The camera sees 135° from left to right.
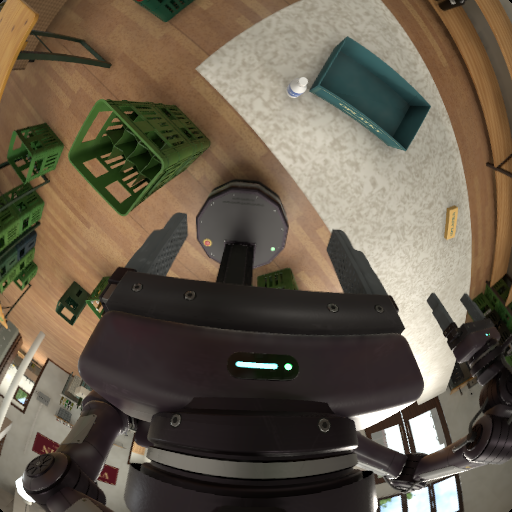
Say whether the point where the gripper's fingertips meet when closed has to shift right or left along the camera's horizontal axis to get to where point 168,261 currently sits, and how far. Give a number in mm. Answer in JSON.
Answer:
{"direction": "left", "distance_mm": 57}

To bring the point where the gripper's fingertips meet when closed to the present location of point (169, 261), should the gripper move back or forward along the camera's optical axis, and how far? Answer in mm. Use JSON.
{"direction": "back", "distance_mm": 36}

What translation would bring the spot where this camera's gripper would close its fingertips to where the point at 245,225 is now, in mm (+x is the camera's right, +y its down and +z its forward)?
(-58, -144, 983)

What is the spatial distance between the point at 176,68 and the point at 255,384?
143.7 cm

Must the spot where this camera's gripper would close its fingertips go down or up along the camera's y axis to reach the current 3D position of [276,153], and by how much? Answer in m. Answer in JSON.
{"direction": "up", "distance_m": 0.220}

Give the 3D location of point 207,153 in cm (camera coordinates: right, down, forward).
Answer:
(-28.7, -60.7, 116.3)

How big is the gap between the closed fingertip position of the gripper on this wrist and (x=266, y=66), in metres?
0.43

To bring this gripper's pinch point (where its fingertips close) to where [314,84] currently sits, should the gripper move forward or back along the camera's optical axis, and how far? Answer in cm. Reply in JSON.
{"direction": "forward", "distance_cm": 17.8}

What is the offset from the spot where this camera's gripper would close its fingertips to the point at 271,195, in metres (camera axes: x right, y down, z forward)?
(0.081, -0.306, 0.968)

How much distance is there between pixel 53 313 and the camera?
7.593ft

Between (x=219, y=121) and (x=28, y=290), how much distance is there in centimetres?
384.8

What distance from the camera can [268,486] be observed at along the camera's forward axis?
23 millimetres

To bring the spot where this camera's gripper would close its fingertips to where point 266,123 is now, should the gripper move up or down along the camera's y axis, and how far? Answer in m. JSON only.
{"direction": "up", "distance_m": 0.279}

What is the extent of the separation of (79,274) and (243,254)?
6.365ft

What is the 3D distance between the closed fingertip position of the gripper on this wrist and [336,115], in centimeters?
42.8

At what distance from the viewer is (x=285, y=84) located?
0.37 m

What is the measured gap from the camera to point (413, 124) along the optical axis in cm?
34.0

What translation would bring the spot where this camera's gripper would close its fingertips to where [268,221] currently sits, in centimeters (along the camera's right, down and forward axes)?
(6.3, -16.3, 96.6)

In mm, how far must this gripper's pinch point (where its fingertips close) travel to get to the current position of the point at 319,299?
96

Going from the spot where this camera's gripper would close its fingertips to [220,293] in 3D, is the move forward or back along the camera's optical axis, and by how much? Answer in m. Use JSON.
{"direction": "back", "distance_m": 0.089}
